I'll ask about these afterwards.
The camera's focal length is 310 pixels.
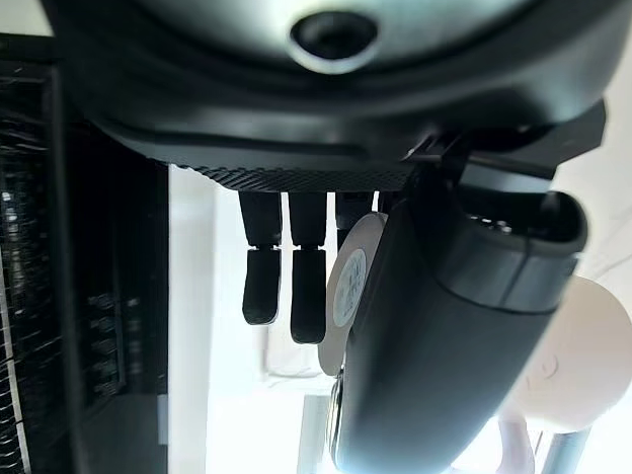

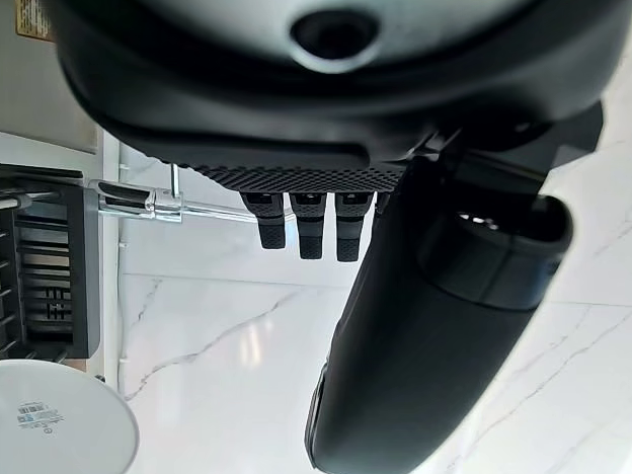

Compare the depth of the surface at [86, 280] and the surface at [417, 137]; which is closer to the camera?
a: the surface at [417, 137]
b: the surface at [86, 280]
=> a: the surface at [417, 137]
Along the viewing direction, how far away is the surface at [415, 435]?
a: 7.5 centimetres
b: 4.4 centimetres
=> a: 7.5 centimetres
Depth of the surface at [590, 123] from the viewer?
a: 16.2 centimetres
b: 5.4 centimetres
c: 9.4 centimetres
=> b: 5.4 centimetres
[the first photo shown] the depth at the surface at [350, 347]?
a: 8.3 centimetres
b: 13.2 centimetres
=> a: 8.3 centimetres
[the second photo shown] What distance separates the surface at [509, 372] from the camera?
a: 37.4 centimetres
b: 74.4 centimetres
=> b: 74.4 centimetres
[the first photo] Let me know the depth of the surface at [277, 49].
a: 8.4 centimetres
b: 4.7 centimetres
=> b: 4.7 centimetres
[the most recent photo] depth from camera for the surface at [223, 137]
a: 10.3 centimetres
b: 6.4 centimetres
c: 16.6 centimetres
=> b: 6.4 centimetres
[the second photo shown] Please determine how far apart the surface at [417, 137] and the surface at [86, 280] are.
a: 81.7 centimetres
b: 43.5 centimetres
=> b: 43.5 centimetres
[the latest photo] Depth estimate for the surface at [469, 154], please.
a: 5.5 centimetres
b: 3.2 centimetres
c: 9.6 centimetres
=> a: 5.5 centimetres
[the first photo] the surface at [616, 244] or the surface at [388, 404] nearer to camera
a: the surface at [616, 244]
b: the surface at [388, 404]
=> b: the surface at [388, 404]
